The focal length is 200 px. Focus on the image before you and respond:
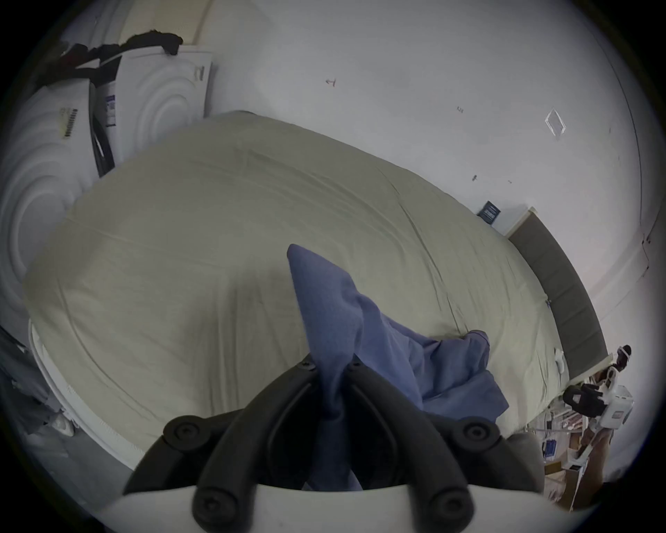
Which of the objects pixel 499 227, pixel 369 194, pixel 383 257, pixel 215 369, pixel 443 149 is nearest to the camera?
pixel 215 369

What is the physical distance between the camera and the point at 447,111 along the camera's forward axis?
27.22 inches

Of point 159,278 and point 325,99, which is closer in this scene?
point 159,278

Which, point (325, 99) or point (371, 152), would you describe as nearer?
point (325, 99)

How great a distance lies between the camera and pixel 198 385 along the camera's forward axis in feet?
0.512

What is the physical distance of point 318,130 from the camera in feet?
2.845

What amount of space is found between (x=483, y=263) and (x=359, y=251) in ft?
1.774

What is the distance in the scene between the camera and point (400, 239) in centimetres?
44.3

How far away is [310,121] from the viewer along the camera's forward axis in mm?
833

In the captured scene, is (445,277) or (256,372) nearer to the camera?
(256,372)

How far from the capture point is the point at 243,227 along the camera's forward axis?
0.991ft

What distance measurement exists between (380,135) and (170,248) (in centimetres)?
103.5

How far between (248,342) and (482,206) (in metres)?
1.511

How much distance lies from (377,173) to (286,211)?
48.6cm

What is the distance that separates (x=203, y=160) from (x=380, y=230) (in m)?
0.469

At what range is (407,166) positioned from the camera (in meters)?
0.968

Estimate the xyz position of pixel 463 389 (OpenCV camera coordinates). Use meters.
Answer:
(0.175, 0.165, 0.194)

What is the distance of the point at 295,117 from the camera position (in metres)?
0.819

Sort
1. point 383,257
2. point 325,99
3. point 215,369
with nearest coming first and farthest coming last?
1. point 215,369
2. point 383,257
3. point 325,99

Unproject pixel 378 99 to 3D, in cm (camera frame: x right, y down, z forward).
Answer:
(22.1, -81.8, 71.9)

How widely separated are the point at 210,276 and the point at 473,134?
1.312m

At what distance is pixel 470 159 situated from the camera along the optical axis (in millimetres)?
861

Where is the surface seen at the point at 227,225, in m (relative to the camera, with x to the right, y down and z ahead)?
(-0.174, -0.069, 0.293)
